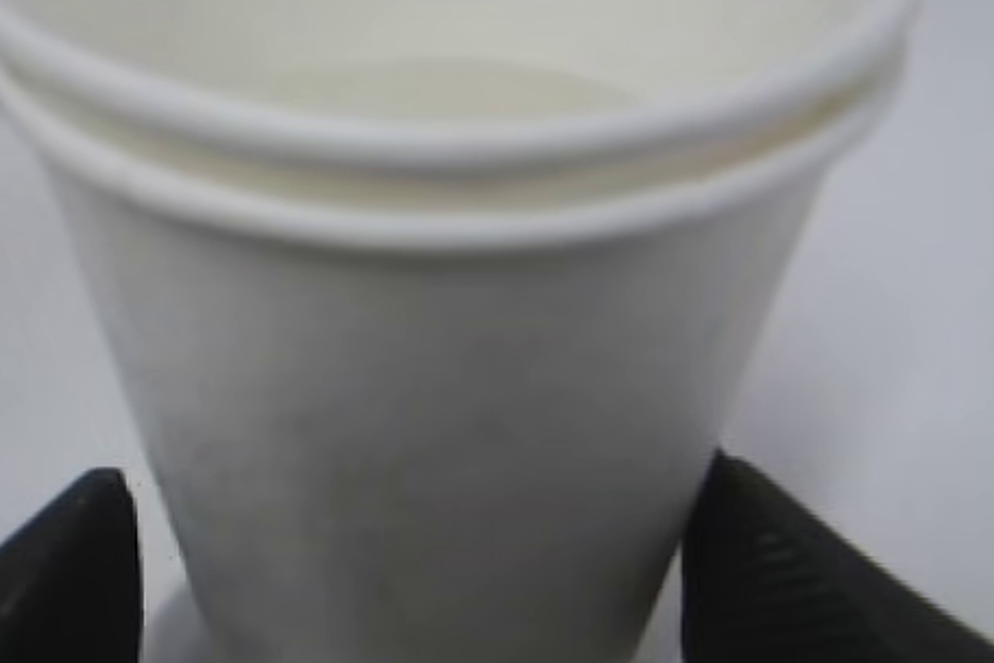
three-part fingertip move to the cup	right 18 mm, up 53 mm, forward 28 mm
